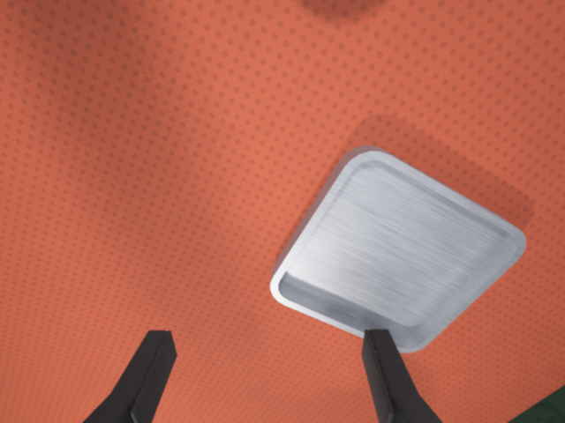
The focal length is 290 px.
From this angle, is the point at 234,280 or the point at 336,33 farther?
the point at 234,280

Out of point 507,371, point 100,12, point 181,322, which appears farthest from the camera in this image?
point 507,371

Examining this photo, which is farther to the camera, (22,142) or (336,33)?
(22,142)

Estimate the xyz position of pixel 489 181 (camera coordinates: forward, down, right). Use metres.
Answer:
(0.229, -0.023, 0.162)

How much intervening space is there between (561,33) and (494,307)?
0.23m

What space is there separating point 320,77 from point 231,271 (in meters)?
0.18

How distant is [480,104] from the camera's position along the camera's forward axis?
0.20 meters

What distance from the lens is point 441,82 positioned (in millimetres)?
199

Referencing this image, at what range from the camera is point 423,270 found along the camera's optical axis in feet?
0.86

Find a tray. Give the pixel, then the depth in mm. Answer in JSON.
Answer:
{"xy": [392, 251], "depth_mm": 254}

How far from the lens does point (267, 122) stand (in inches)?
8.39

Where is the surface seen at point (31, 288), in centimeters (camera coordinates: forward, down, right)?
(28.4, 7.5, -24.4)

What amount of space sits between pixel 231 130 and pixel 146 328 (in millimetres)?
226

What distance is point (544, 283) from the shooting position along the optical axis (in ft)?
0.88

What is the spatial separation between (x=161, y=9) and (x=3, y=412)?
0.51 m

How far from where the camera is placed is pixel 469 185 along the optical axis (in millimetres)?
230

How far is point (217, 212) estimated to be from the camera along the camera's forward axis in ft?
0.80

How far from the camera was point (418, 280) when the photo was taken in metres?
0.27
